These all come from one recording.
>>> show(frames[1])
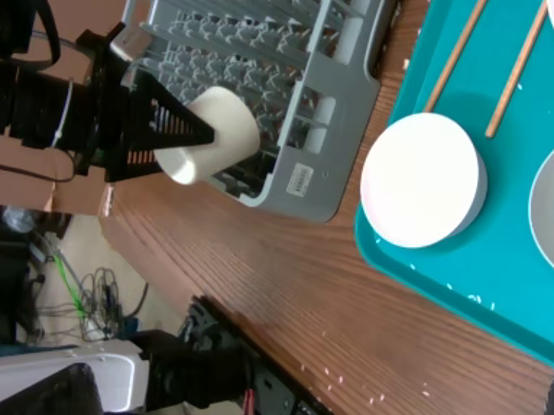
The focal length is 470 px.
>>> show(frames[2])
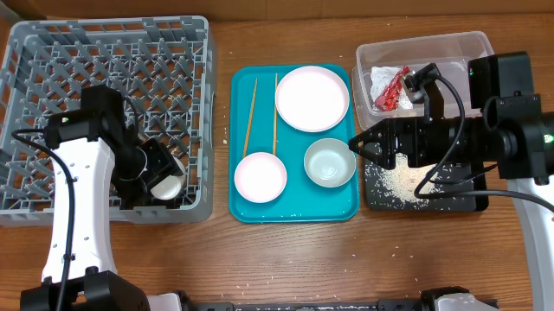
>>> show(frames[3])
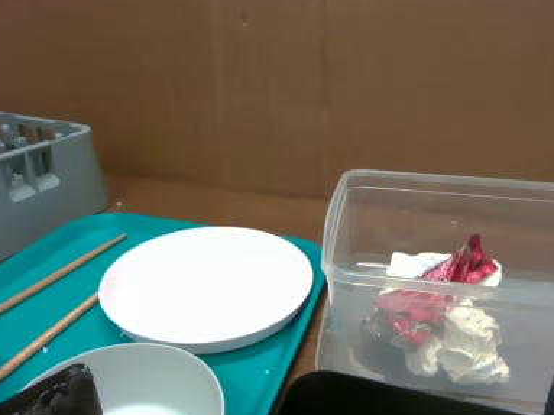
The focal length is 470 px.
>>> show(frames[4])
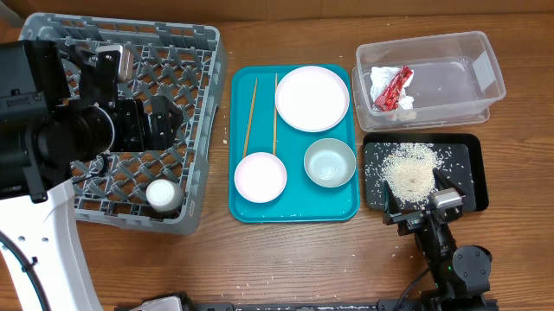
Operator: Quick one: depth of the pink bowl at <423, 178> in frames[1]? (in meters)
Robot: ~0.427 meters
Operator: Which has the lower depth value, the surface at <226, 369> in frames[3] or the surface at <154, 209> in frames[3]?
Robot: the surface at <226, 369> in frames[3]
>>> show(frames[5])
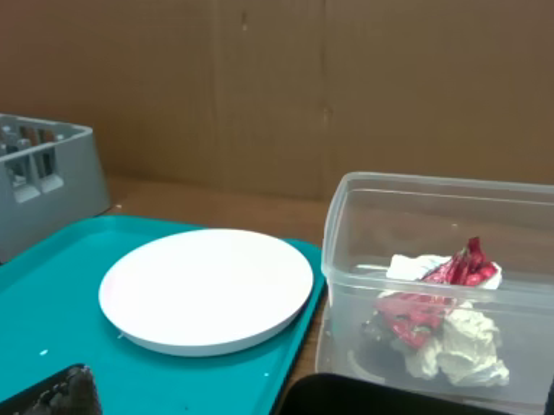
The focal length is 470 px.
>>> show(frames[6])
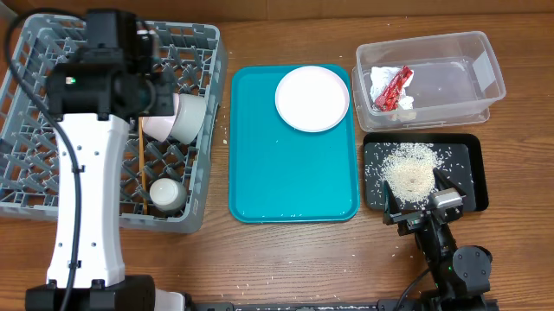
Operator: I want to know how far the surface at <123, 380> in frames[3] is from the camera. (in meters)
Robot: ~0.307 meters
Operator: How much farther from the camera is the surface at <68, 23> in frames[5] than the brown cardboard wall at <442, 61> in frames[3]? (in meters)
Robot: 0.143 meters
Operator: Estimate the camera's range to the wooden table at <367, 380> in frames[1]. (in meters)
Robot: ~0.477 meters
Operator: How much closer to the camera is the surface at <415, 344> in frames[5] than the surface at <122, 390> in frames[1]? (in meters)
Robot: 0.169 meters
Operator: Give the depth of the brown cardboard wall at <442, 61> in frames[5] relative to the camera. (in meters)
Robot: ~0.527 meters
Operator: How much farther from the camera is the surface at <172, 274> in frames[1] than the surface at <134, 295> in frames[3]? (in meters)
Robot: 0.369 meters
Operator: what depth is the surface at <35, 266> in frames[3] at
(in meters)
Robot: ~0.488 meters
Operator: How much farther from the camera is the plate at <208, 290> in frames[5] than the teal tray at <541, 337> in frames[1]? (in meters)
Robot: 0.085 meters
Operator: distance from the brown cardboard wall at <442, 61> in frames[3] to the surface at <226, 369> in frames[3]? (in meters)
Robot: ~0.407 meters
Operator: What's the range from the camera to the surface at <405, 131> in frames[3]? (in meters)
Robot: ~0.572 meters
